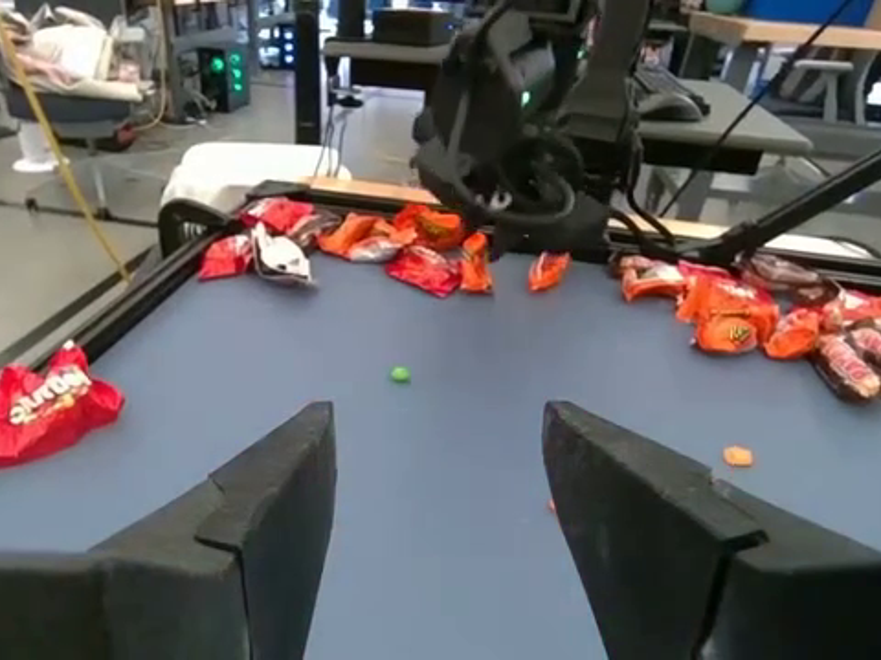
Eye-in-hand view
The gap from the gripper tips to the red candy at (54, 406) is around 32.2 centimeters.
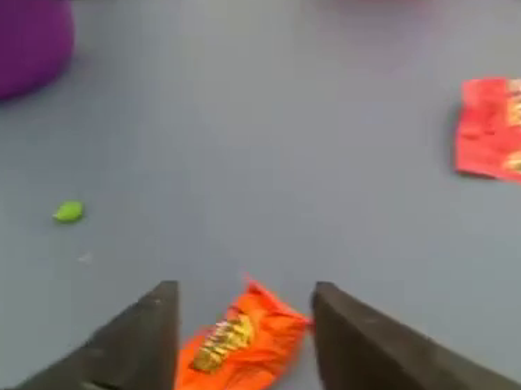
The gap from the gripper tips to the crinkled orange wrapper at (237, 357) is around 6.6 centimeters.
